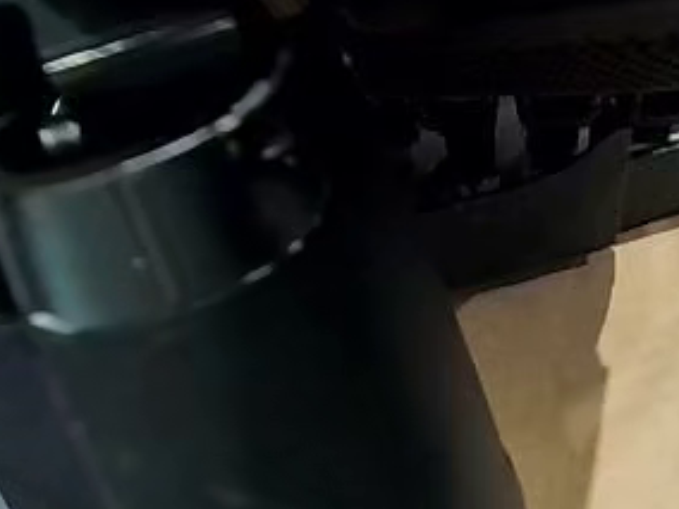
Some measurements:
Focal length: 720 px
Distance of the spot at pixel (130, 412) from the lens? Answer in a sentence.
It's 6.1cm away.
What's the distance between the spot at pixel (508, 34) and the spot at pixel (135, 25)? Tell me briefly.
Just about 2.9cm.
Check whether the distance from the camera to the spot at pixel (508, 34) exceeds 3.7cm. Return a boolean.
true
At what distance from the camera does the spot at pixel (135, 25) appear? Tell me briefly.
Estimated at 5.9cm.
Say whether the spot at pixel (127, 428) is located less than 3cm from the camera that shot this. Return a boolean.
false
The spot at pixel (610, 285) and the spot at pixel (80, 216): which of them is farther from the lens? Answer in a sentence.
The spot at pixel (610, 285) sits farther back.
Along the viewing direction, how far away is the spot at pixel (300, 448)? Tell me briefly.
6.2cm or so.
